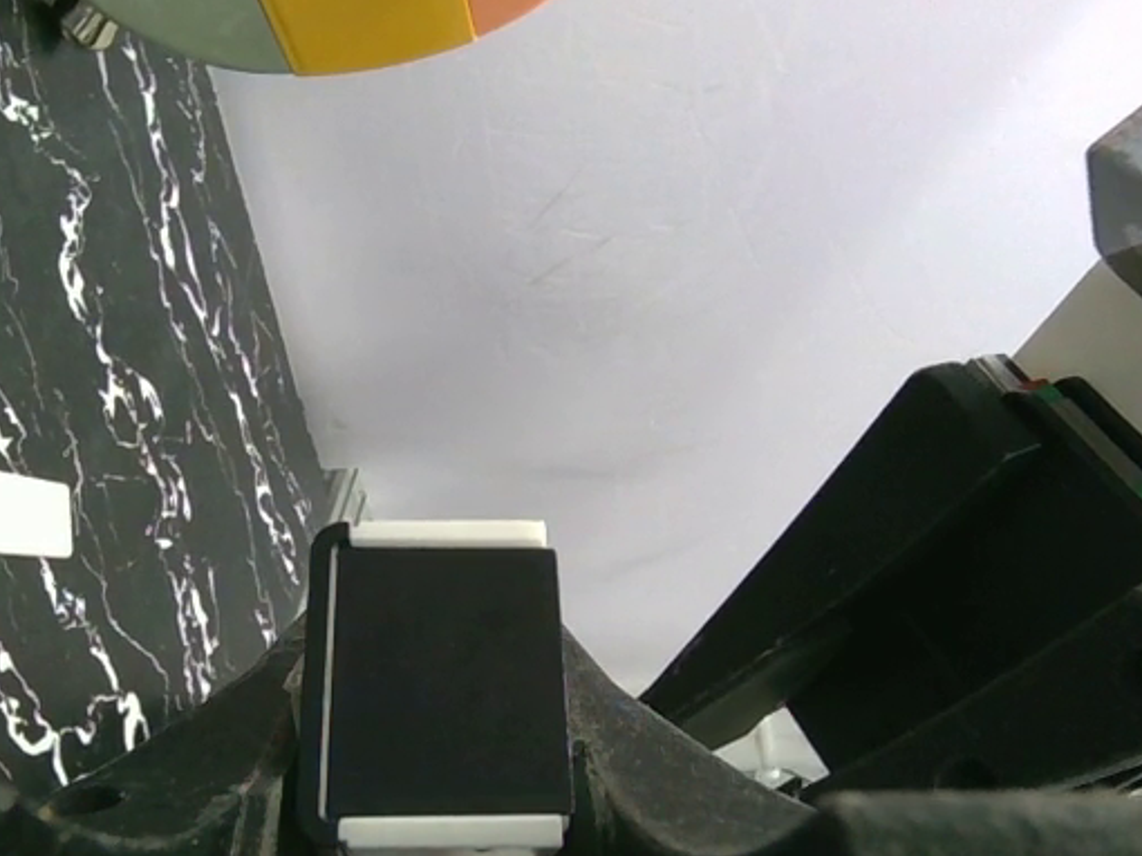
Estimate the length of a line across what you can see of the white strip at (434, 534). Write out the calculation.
Actual span ~ 1.9 cm
Edges: (350, 534), (545, 534)
Span in pixels = 545 - 350 = 195 px
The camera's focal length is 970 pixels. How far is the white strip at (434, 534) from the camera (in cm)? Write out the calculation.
Depth = focal length * actual span / span in pixels = 970 * 1.9 / 195 = 9.5 cm
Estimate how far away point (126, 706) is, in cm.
41.0
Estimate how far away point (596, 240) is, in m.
0.691
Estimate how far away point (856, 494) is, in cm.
17.5
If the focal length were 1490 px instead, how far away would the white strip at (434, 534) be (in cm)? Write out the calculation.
Depth = focal length * actual span / span in pixels = 1490 * 1.9 / 195 = 14.5 cm
